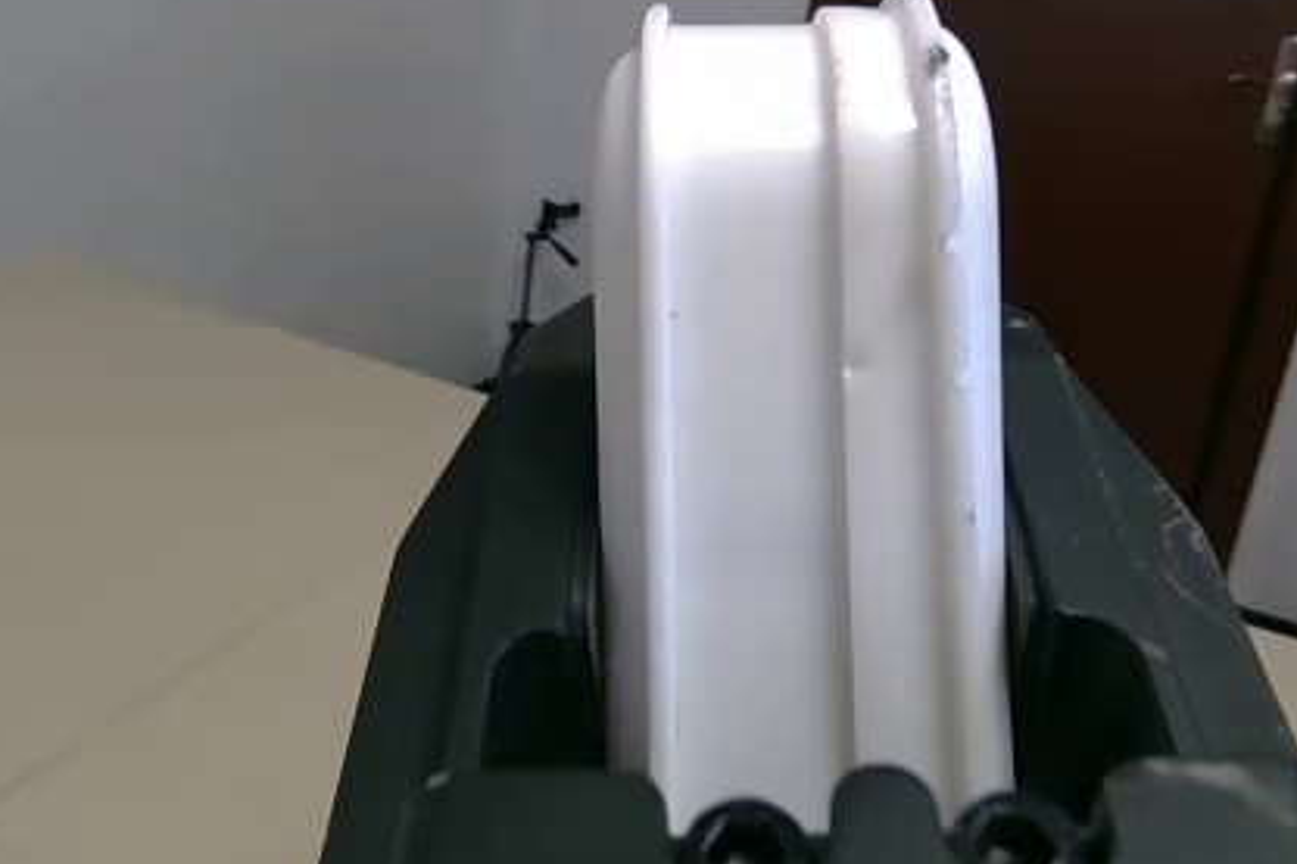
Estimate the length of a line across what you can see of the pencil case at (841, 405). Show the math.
Physical size ≈ 2.7 cm
Endpoints: (600, 413), (999, 401)
Apparent size = √((999 - 600)² + (413 - 401)²) = 399 px
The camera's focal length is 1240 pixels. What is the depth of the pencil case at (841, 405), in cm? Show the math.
Depth = focal length · physical size / apparent size = 1240 · 2.7 / 399 = 8.4 cm
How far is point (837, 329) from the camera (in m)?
0.084
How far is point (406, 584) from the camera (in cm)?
8.3
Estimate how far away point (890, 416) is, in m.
0.082
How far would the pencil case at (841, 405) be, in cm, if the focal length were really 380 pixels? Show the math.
Depth = focal length · physical size / apparent size = 380 · 2.7 / 399 = 2.6 cm
